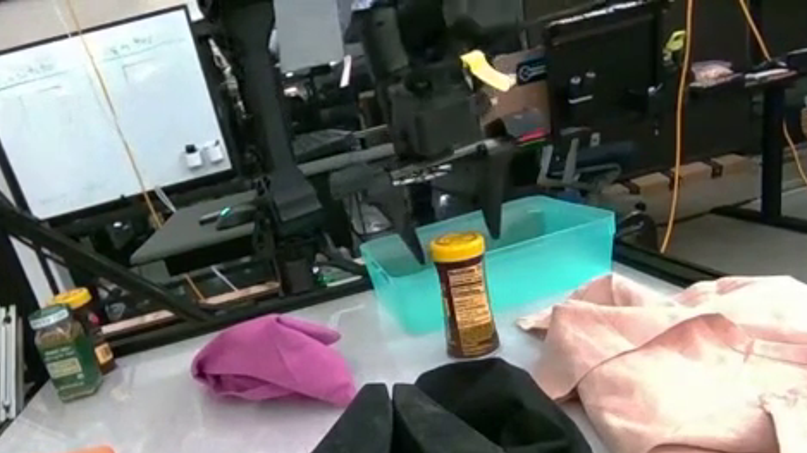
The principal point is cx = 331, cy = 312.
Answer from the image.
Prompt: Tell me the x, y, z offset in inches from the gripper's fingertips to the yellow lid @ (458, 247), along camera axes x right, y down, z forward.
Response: (3.3, -2.8, 13.5)

